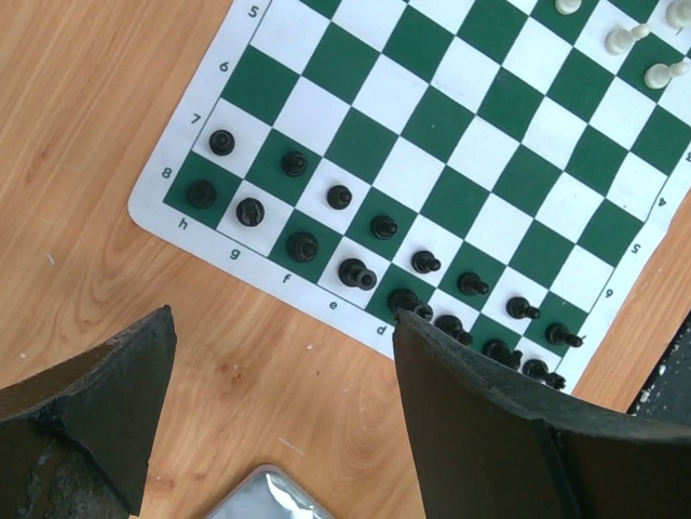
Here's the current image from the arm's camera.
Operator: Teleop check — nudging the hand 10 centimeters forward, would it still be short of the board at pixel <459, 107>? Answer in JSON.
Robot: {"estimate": true}
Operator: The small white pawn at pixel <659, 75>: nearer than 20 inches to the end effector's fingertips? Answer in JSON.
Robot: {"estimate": true}
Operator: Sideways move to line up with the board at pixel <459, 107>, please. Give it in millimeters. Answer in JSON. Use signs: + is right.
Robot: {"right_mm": 113}
